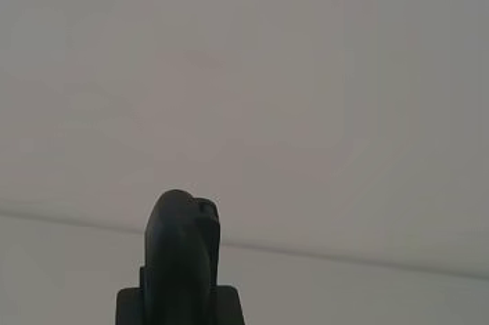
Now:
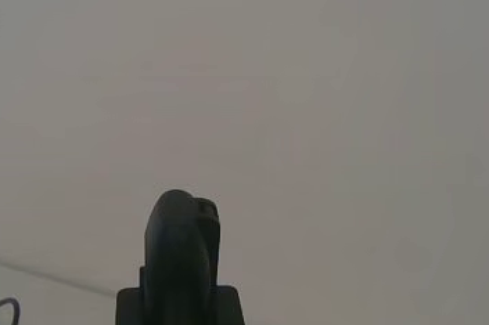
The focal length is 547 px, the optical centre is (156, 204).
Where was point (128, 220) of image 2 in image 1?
[88, 135]
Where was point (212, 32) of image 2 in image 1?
out of view
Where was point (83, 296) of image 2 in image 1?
[39, 225]
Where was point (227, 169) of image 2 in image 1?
[200, 65]
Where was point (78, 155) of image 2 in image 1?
[31, 65]
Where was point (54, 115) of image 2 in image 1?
[3, 20]
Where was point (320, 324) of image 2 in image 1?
[293, 223]
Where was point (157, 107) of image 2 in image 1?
[123, 1]
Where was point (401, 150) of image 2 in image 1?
[375, 29]
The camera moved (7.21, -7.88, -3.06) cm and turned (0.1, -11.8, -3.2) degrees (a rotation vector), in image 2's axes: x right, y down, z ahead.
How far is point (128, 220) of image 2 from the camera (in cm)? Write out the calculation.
Match in image 1: (88, 135)
Lens distortion: small
Without the rotation = (88, 135) rotated by (-0.1, 11.8, 3.2) degrees = (205, 136)
Shift in y = 136 - 220 = -84 px
Pixels from centre = 136 - 204 = -68 px
Depth = (focal length * move down - pixels from centre * move ahead) / shift = (547 * (-7.88) - (-68) * (-3.06)) / (-84) = (-4310.36 - 208.08) / (-84) = -4518.44 / (-84) = 53.8 cm
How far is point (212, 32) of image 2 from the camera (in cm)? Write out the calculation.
Match in image 1: out of view, so can't triangulate
Depth by eye ~ 41.5 cm
